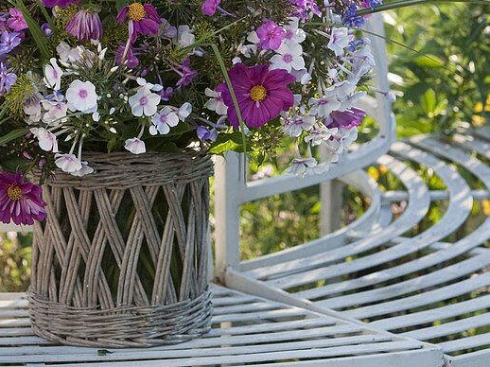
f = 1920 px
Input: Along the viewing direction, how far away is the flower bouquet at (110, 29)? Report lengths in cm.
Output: 163.9 centimetres
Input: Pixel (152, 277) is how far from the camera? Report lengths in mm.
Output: 1755 millimetres
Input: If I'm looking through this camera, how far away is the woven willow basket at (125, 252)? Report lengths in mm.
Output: 1737 millimetres
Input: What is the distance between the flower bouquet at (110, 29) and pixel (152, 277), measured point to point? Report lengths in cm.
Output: 25.4 centimetres
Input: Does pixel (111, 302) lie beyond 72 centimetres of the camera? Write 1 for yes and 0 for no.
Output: 1
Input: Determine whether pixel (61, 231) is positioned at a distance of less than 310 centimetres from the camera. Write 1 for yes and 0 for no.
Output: 1
